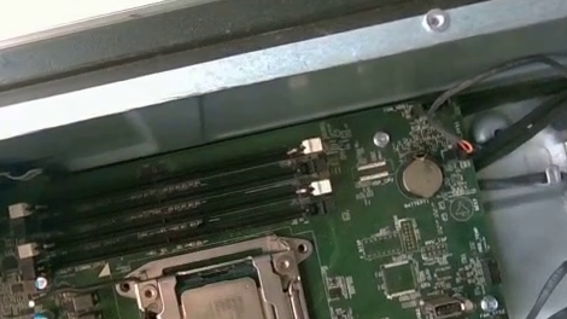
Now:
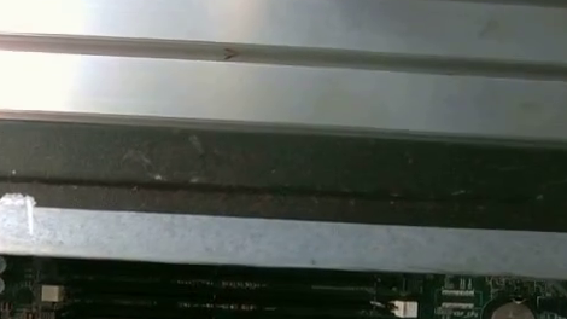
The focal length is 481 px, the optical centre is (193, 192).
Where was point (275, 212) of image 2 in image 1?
[63, 89]
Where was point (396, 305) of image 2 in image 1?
[313, 186]
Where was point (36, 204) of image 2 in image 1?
out of view
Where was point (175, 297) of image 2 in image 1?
[133, 231]
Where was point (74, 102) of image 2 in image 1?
hidden
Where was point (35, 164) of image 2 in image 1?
out of view
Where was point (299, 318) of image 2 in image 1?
[241, 221]
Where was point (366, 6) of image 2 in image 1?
out of view
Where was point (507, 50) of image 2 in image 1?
out of view
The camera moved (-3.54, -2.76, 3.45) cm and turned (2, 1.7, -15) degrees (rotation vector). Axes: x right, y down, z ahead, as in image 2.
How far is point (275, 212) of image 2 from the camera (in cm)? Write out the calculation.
Same point in image 1: (63, 89)
Lens distortion: small
With the camera's turn undone = (63, 89) rotated by (-2, -1.7, 15) degrees = (78, 74)
Disparity in x = 78 - 275 = -197 px
Pixels from centre = 78 - 193 = -115 px
Depth = (focal length * move right - pixels from centre * move ahead) / disparity = (481 * (-3.54) - (-115) * 3.45) / (-197) = (-1702.74 - (-396.75)) / (-197) = -1305.99 / (-197) = 6.6 cm
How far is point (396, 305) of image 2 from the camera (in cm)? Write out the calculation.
Same point in image 1: (313, 186)
Lens distortion: small
With the camera's turn undone = (313, 186) rotated by (-2, -1.7, 15) degrees = (294, 232)
Disparity in x = 294 - 396 = -102 px
Pixels from centre = 294 - 193 = 101 px
Depth = (focal length * move right - pixels from centre * move ahead) / disparity = (481 * (-3.54) - 101 * 3.45) / (-102) = (-1702.74 - 348.45) / (-102) = -2051.19 / (-102) = 20.1 cm
